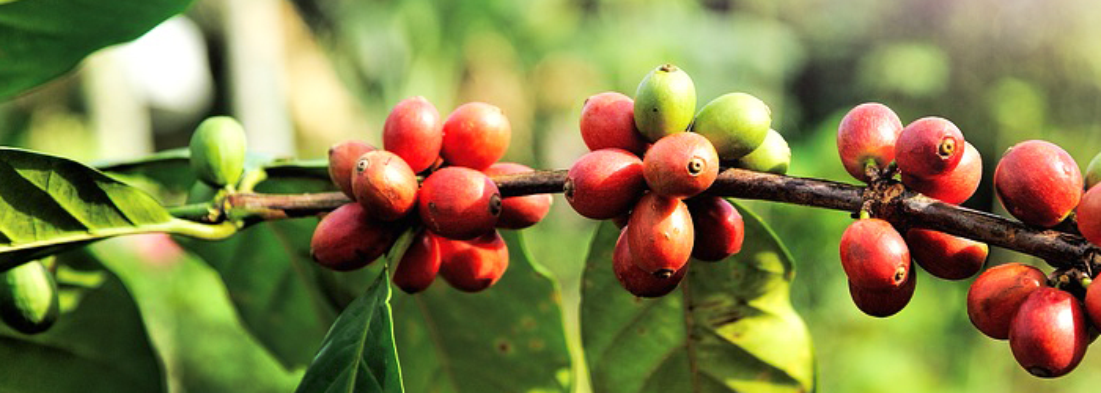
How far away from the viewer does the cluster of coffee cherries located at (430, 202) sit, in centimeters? 30.5 cm.
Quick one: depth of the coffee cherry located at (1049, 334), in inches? 10.2 in.
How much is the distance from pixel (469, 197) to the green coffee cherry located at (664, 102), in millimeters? 41 mm.
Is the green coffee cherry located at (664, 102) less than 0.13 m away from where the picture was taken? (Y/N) N.
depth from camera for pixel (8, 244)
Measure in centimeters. 30.4 cm.
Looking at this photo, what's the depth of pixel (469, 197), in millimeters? 302 mm.
